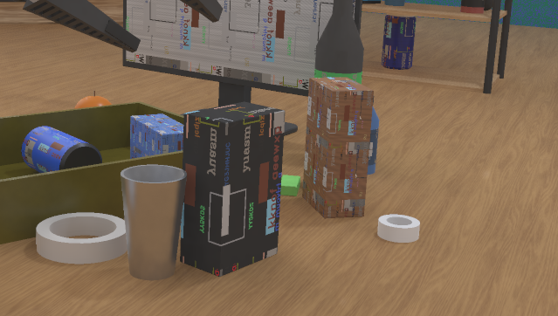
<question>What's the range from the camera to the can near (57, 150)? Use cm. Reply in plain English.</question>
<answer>Somewhere near 120.7 cm.</answer>
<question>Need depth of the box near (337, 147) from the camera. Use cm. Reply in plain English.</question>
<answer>About 114.4 cm.</answer>
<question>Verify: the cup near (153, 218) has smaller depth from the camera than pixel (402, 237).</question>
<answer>yes</answer>
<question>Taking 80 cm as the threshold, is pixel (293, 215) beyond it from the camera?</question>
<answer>yes</answer>
